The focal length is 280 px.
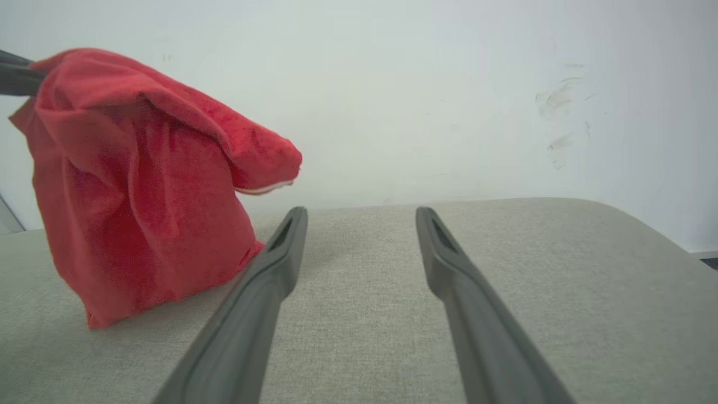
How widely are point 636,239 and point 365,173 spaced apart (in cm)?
43.9

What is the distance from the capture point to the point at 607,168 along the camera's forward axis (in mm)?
566

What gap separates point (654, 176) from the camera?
56.7 cm

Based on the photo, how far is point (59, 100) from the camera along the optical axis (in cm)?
16.0

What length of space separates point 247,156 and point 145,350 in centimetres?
18.5

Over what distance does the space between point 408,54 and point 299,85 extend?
211 millimetres

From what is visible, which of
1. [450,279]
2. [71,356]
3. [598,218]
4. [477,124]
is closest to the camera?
[450,279]

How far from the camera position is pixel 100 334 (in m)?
0.235

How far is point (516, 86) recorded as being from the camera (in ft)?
1.655

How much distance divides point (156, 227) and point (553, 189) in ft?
2.297

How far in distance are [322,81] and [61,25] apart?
1.752 feet

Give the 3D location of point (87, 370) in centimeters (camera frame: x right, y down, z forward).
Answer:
(-21.6, 13.6, 20.4)

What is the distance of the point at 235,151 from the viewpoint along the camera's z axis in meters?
0.188

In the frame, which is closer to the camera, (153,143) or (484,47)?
(153,143)

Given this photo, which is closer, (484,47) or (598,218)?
(598,218)

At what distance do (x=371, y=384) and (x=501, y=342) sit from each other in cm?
15.7

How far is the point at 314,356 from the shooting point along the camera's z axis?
20.4 centimetres

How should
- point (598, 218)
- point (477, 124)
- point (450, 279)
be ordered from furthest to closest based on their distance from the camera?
point (477, 124), point (598, 218), point (450, 279)

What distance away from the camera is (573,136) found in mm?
538

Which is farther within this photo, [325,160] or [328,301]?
[325,160]

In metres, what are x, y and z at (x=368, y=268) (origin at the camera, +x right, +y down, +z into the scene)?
(0.011, 0.071, 0.285)

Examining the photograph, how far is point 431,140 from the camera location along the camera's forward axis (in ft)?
1.834

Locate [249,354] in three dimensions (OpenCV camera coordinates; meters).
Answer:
(-0.025, 0.035, 0.062)
